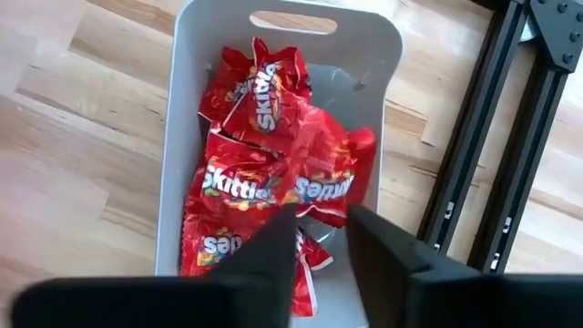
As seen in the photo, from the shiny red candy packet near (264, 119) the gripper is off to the right.
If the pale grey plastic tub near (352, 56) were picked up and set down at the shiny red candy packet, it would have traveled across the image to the left.
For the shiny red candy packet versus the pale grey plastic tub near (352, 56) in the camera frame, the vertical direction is down.
